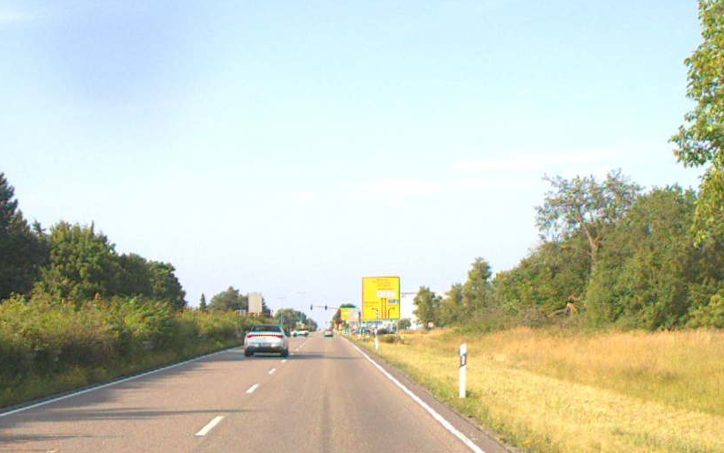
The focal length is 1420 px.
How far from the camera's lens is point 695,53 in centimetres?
2476

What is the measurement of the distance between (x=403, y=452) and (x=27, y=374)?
1496cm

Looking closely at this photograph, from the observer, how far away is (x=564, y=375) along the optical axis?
4001 cm

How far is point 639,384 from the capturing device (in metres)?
31.9

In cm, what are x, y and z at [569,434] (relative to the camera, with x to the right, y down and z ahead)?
(287, 274, 1949)

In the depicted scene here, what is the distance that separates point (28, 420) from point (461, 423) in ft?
22.3

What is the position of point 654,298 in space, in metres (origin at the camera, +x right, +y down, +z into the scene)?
(16.11, 3.78, 78.27)

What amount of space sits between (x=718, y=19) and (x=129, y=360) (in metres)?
23.9

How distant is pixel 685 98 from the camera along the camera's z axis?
24.9 meters

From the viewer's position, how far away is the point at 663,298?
77802mm

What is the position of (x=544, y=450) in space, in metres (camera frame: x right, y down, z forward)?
(2.30, 2.69, 17.77)

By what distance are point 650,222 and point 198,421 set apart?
2371 inches

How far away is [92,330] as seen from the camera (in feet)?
126

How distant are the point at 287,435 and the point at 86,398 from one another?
10.7m

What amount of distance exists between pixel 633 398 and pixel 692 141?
5103 millimetres

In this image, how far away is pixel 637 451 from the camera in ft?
54.5

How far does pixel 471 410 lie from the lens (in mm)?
25511

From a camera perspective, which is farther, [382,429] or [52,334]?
[52,334]

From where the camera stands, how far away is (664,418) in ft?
78.4
